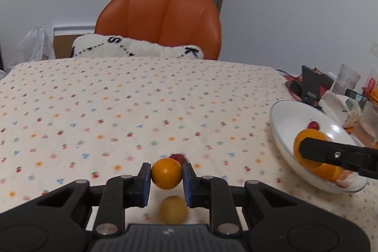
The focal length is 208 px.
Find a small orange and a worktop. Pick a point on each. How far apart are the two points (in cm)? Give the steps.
Small orange: at (166, 177), depth ≈ 13.9 cm
Worktop: at (114, 111), depth ≈ 28.3 cm
Difference in the image plane ≈ 9.0 cm
Depth difference = 28.3 - 13.9 = 14.4 cm
Total distance = √(difference in the image plane² + depth difference²) = √(9.0² + 14.4²) = 17.0 cm
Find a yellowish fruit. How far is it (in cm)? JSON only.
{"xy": [173, 209], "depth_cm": 16.8}
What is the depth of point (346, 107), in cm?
33.5
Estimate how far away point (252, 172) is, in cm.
23.3
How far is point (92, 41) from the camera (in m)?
0.660
